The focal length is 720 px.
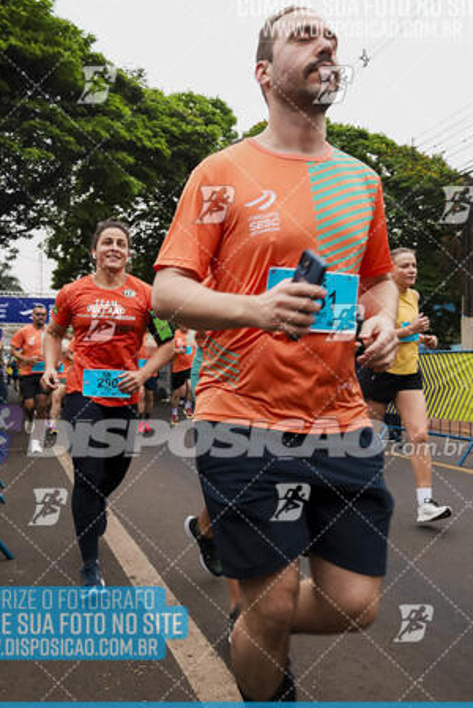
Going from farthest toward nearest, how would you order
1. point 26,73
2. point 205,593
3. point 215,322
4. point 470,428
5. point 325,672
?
point 26,73 → point 470,428 → point 205,593 → point 325,672 → point 215,322

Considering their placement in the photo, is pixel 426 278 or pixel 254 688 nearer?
pixel 254 688

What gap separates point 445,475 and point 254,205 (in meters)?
6.40

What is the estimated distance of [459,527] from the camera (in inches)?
211

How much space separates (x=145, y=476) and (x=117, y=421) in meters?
4.12

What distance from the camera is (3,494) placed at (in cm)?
694

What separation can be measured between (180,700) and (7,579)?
186 centimetres

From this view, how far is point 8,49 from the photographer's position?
1779cm

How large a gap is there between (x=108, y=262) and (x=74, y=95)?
18.0 metres

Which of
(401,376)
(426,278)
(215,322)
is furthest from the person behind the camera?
(426,278)

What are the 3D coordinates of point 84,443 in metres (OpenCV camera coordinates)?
(-0.80, 0.47, 3.73)

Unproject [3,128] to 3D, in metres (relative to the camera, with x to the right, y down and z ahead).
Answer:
(-5.90, -5.72, 17.93)

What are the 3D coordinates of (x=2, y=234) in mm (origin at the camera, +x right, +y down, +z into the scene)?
(-7134, -3651, 21531)

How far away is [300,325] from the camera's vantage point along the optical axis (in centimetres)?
171

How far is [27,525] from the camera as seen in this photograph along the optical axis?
219 inches

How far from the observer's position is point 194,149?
2460 cm

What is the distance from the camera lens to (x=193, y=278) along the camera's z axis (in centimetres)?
200

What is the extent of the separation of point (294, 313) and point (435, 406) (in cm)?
831

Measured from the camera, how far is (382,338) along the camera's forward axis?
2.03 metres

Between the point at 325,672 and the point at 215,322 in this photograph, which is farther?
the point at 325,672

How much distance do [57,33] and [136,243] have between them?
9.57 m

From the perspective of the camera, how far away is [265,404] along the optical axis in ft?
6.66

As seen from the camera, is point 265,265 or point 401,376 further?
point 401,376
